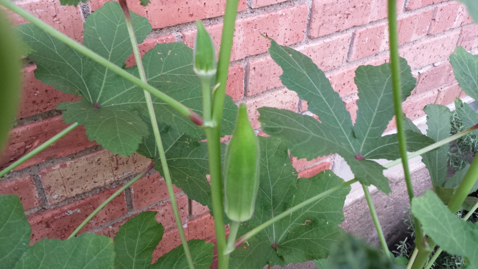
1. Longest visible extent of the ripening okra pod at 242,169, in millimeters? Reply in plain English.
Around 93 millimeters, longest side.
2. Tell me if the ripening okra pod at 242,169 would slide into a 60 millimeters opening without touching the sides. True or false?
true
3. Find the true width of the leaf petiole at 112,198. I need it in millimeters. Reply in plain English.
My estimate is 5 millimeters.
